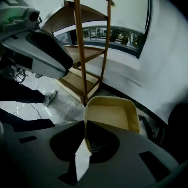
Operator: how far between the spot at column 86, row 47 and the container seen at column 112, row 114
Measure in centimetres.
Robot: 50.1cm
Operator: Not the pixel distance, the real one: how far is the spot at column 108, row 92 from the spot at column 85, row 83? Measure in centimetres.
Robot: 43.7cm
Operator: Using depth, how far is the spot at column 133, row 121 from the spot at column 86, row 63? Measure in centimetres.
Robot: 58.3cm
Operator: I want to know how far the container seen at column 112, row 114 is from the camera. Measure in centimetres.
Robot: 15.9cm
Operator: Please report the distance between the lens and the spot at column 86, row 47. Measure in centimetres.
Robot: 37.5cm
